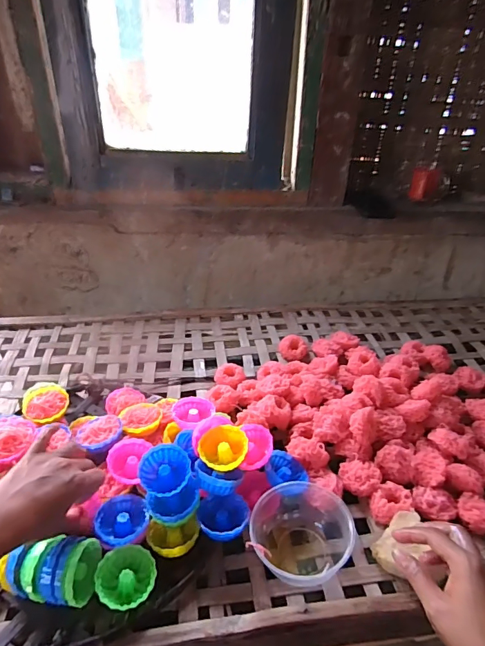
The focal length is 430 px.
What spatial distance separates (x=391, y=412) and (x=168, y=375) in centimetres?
37.8

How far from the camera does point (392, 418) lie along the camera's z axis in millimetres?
636

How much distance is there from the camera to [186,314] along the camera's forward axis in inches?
35.14

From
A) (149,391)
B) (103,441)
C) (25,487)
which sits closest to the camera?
(25,487)

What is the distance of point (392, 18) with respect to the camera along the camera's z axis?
903 mm

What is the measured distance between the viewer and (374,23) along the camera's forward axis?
0.91 metres

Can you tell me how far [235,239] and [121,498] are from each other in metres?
0.65

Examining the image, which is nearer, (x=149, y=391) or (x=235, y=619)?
(x=235, y=619)

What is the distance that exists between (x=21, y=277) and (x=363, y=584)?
94.9 cm

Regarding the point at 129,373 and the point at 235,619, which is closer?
the point at 235,619

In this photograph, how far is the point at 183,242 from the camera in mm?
1007

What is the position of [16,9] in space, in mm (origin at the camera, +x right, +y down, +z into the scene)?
(-404, -560, 762)

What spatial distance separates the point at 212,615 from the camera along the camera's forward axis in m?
0.45

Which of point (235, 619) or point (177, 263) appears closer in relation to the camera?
point (235, 619)

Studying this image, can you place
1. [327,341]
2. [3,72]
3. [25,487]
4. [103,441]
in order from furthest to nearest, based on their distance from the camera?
[3,72]
[327,341]
[103,441]
[25,487]

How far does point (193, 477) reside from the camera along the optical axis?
512mm

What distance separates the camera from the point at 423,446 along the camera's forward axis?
0.62m

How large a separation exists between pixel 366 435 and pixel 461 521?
5.89 inches

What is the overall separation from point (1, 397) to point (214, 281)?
53.0cm

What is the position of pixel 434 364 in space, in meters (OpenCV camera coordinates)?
(0.352, 0.075, 0.784)

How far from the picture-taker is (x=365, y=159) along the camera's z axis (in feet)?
3.44

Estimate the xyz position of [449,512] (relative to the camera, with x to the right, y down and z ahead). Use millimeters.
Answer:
(258, 237, 533)

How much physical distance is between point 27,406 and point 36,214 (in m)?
0.50
